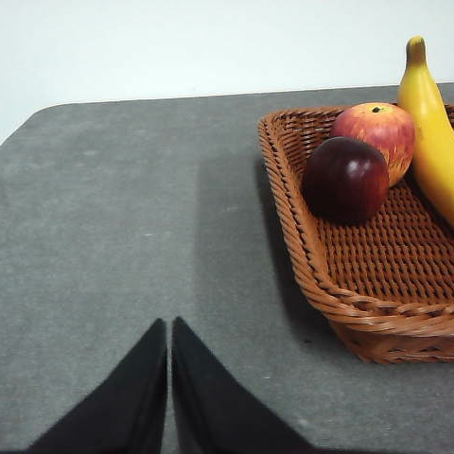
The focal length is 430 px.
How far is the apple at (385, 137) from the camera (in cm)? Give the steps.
True size ~ 6.7 cm
Edges: (350, 108), (412, 159)
Size in the image = sqrt((412 - 350)**2 + (159 - 108)**2) = 80 px
Depth = focal length * true size / size in the image = 430 * 6.7 / 80 = 36.0 cm
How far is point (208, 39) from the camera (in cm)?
65.4
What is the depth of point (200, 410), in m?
0.077
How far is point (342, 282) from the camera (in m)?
0.289
